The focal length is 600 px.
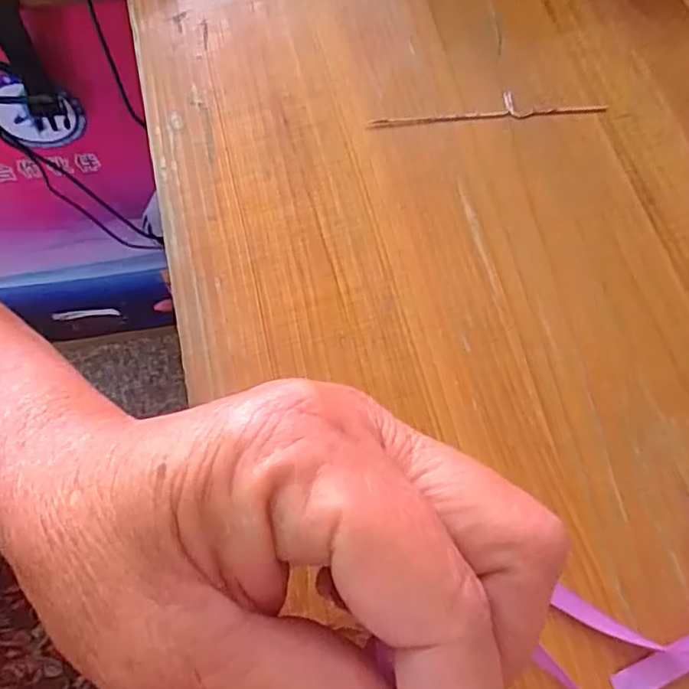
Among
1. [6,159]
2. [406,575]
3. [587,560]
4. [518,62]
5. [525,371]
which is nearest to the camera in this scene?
[406,575]

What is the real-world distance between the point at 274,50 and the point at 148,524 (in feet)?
0.924

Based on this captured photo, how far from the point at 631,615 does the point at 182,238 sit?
240 millimetres

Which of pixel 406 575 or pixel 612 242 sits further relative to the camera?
pixel 612 242

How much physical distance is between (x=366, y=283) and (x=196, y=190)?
0.095 m

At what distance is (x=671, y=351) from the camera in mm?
258

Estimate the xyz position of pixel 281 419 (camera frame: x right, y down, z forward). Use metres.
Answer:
(-0.011, 0.013, 0.105)

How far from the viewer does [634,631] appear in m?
0.214

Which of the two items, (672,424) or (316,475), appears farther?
(672,424)

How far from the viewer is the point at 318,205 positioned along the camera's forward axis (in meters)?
0.283

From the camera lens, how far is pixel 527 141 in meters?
0.302

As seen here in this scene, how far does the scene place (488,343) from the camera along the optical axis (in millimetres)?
258

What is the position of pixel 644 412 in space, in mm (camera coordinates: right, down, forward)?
(123, 28, 247)

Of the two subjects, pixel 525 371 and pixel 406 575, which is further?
pixel 525 371

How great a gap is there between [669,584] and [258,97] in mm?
283

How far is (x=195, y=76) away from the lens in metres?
0.311

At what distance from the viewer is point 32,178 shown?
0.631 metres

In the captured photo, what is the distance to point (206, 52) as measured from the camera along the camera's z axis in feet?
1.042

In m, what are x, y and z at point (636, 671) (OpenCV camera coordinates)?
(0.103, 0.115, 0.211)

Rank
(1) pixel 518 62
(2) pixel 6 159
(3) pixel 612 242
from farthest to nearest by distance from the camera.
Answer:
(2) pixel 6 159 > (1) pixel 518 62 > (3) pixel 612 242

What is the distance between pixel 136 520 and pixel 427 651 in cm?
5.4

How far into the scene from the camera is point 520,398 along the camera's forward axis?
24.9 cm
